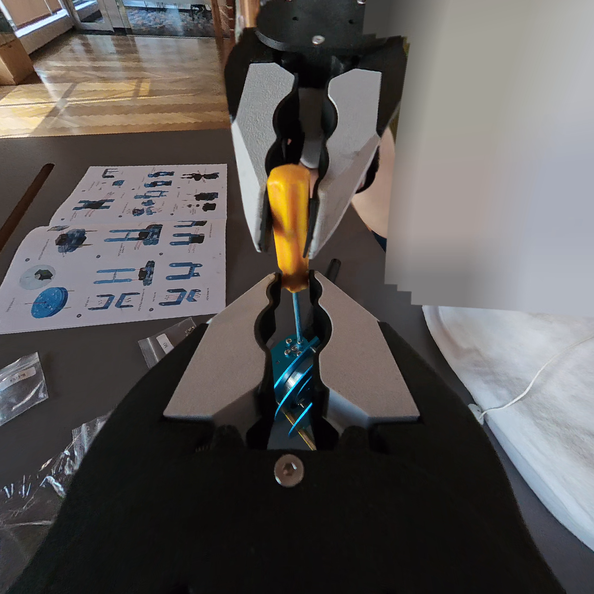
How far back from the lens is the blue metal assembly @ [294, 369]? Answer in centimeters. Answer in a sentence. Seen from the camera, the blue metal assembly @ [294, 369] lies at a depth of 18.3 cm.
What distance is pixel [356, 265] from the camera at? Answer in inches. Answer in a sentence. Pixel [356, 265] appears at a camera distance of 15.6 in.
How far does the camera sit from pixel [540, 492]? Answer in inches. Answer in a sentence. Looking through the camera, pixel [540, 492] is about 8.4 in away.
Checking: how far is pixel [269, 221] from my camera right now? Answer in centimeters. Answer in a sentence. The distance from the camera to pixel [269, 221] is 11.0 cm.
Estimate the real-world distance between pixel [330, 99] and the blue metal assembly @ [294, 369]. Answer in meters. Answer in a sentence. Between pixel [330, 99] and the blue metal assembly @ [294, 369], the distance is 0.162 m.
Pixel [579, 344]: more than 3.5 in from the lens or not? Yes
